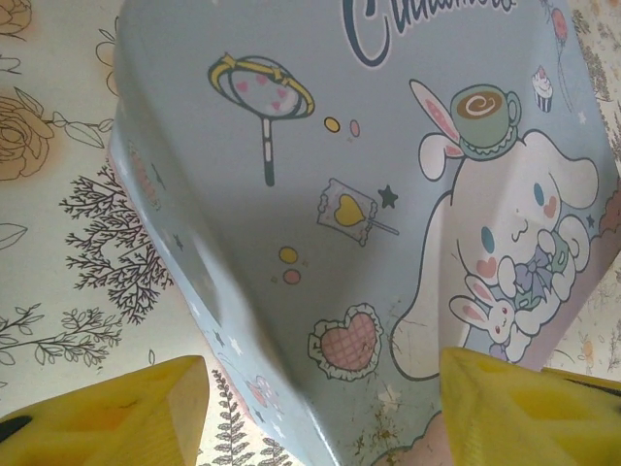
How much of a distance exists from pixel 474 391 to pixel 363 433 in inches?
1.08

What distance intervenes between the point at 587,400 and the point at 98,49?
0.540 feet

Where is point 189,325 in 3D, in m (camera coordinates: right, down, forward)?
(-0.044, 0.033, 0.134)

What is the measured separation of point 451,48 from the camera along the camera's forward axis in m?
0.10

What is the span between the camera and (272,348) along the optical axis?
7.8cm

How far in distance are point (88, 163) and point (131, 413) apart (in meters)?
0.09

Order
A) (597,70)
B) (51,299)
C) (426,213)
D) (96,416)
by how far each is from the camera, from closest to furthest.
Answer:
(96,416) → (426,213) → (51,299) → (597,70)

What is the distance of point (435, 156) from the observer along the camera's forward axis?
96mm

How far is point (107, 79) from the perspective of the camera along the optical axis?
0.13 m

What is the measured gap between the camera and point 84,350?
0.12 m

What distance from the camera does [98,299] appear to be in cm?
12.0

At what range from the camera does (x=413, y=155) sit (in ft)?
0.30

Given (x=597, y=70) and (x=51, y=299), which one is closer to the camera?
(x=51, y=299)

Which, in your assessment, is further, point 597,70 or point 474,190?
point 597,70

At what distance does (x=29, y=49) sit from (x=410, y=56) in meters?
0.12

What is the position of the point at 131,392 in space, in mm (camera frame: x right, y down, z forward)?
(-35, 31, 73)

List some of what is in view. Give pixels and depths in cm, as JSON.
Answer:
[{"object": "tin", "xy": [291, 194], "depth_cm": 7.7}]

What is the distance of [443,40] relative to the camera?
0.324 feet
